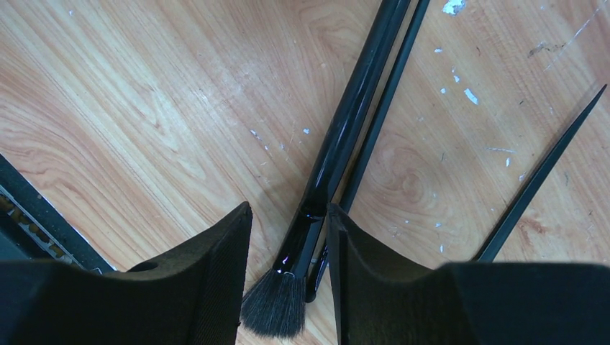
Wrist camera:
Prompt: To shift a digital zoom from framing the slim black brush handle at pixel column 373, row 131 to framing the black makeup brush at pixel column 274, row 300, which horizontal direction must the view pan in the image, right or left?
Response: Left.

Prompt: In a horizontally flipped copy of this image, which side of the slim black brush handle at pixel column 373, row 131 would the black makeup brush at pixel column 274, row 300 be on, left or right?
Response: Right.

